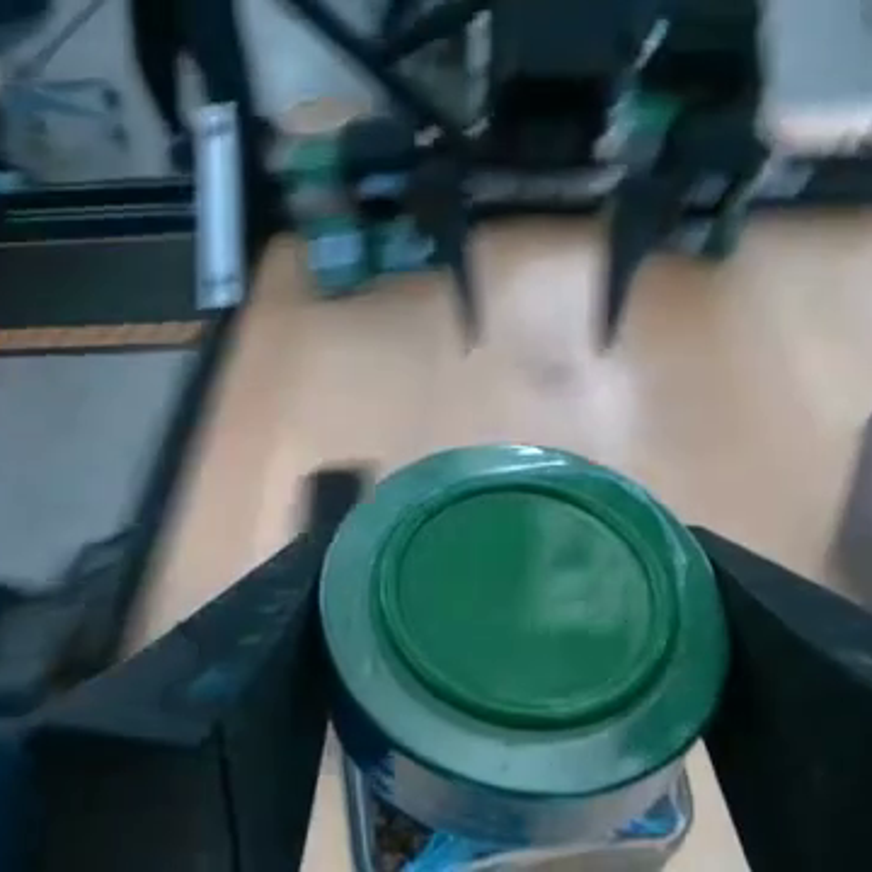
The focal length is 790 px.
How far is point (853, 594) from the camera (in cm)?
38.1
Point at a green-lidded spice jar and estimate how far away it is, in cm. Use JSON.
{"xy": [521, 635], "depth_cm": 8.0}
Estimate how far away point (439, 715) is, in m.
0.076
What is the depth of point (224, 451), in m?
0.479
